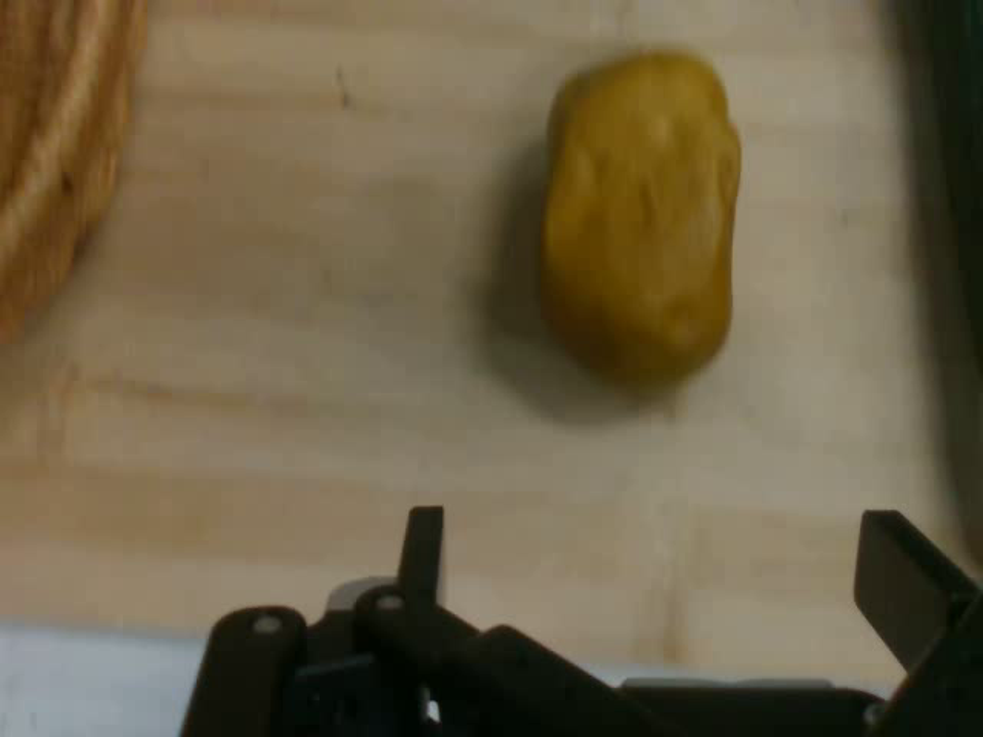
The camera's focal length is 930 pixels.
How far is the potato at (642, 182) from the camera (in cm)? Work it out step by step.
Physical span ≈ 8.8 cm
Opposite edges: (629, 383), (651, 54)
Span in the image = √((651 − 629)² + (383 − 54)²) = 330 px
Depth = focal length × physical span / span in the image = 930 × 8.8 / 330 = 24.8 cm
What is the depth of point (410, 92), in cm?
29.2
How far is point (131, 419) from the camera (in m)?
0.281
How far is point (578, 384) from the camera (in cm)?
27.9
